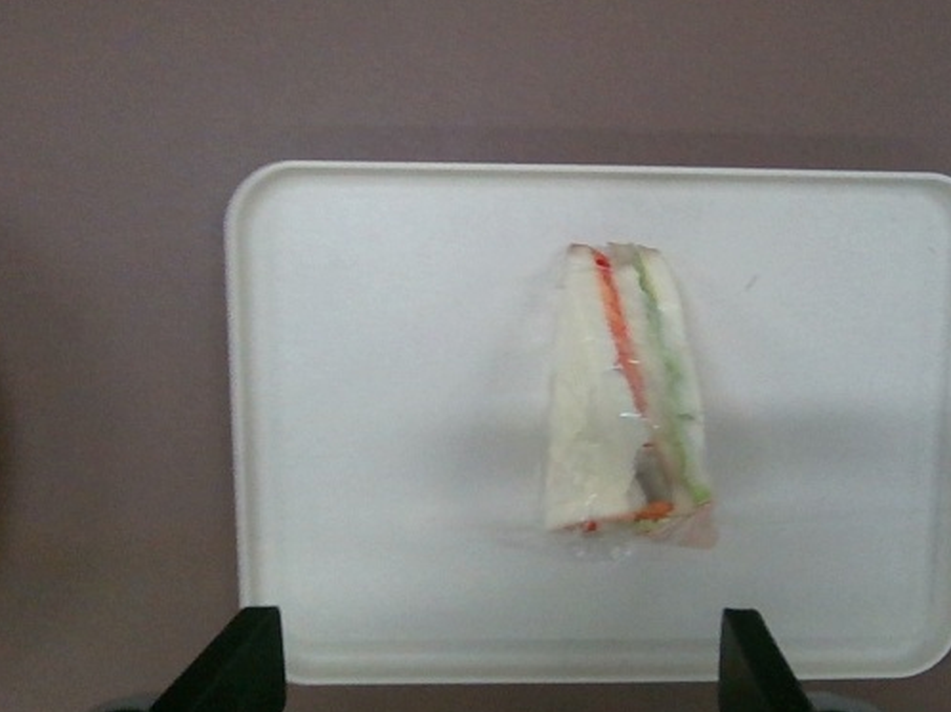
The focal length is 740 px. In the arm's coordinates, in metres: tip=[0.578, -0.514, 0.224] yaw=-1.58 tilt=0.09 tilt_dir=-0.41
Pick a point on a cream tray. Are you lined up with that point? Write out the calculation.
Cream tray: at (367, 390)
Where the gripper would land: (522, 446)
Gap right in the image: about -0.078 m
Gap up in the image: about 0.030 m
Image right, in the arm's axes = (cos(yaw), sin(yaw)) = (cos(-1.58), sin(-1.58)) = (-0.009, -1.000)
Image up, in the arm's axes = (-sin(yaw), cos(yaw)) = (1.000, -0.009)
Move = gap right * image right + gap up * image up = -0.078 * (-0.009, -1.000) + 0.030 * (1.000, -0.009) = (0.031, 0.078) m
Goal = tip + move = (0.578, -0.514) + (0.031, 0.078) = (0.609, -0.436) m
Distance to move = sqrt(0.031^2 + 0.078^2) = 0.084 m
Lined up (within 0.02 m)? 0.084 >= 0.02, so no
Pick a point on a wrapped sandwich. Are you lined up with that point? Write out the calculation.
Wrapped sandwich: at (625, 401)
Where the gripper would land: (522, 446)
Gap right in the image: about 0.051 m
Gap up in the image: about 0.024 m
Image right, in the arm's axes = (cos(yaw), sin(yaw)) = (cos(-1.58), sin(-1.58)) = (-0.009, -1.000)
Image up, in the arm's axes = (-sin(yaw), cos(yaw)) = (1.000, -0.009)
Move = gap right * image right + gap up * image up = 0.051 * (-0.009, -1.000) + 0.024 * (1.000, -0.009) = (0.024, -0.051) m
Goal = tip + move = (0.578, -0.514) + (0.024, -0.051) = (0.602, -0.565) m
Distance to move = sqrt(0.024^2 + (-0.051)^2) = 0.056 m
Lined up (within 0.02 m)? 0.056 >= 0.02, so no
